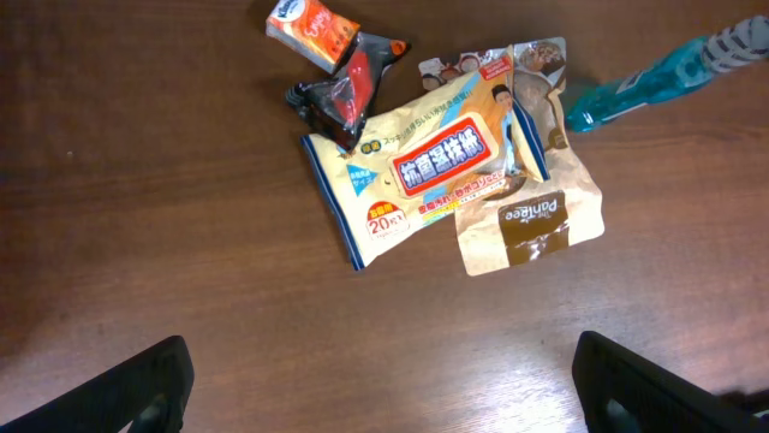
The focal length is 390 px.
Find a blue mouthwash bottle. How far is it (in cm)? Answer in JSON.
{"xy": [714, 54], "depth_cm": 29.9}
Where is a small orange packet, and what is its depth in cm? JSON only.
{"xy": [305, 25], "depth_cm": 35.7}
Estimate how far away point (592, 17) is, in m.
0.463
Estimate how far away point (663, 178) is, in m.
0.467
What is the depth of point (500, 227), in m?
0.396
